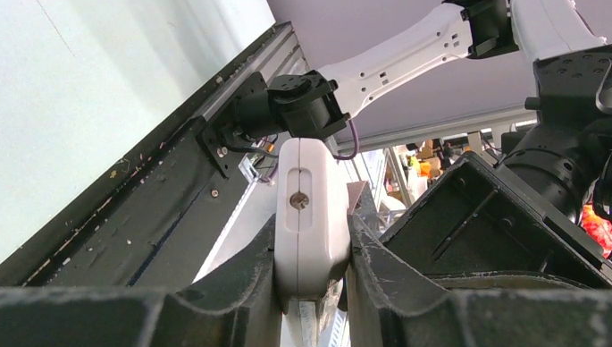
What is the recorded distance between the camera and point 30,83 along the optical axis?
1.012ft

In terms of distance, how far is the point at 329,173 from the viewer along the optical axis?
0.352 ft

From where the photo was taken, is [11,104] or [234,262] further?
[11,104]

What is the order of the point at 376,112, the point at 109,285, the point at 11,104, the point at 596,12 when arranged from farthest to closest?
1. the point at 376,112
2. the point at 596,12
3. the point at 109,285
4. the point at 11,104

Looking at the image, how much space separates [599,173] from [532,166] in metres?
0.053

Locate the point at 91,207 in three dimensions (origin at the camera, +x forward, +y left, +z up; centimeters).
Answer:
(34.1, 18.6, -3.0)

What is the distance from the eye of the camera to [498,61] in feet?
2.308

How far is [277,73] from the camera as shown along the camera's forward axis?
0.684 meters

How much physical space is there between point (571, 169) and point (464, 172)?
0.307 feet

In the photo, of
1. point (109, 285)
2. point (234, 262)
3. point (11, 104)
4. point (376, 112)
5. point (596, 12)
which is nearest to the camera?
point (234, 262)

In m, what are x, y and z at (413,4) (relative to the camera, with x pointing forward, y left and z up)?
(0.681, -0.194, 0.305)

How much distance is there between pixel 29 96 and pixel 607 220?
0.422 m

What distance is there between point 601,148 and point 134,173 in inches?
15.44

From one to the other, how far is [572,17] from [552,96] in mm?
153

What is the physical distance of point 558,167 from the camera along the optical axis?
22.6 cm

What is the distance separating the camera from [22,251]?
28.6cm

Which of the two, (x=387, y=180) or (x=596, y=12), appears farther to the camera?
(x=387, y=180)

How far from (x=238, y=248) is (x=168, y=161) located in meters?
0.150

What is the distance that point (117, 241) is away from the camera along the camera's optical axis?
13.84 inches

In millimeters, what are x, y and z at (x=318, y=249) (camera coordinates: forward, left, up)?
(96, -3, -19)

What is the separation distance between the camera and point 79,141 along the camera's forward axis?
0.337 meters

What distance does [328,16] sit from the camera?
73.3 cm

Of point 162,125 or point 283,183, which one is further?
point 162,125
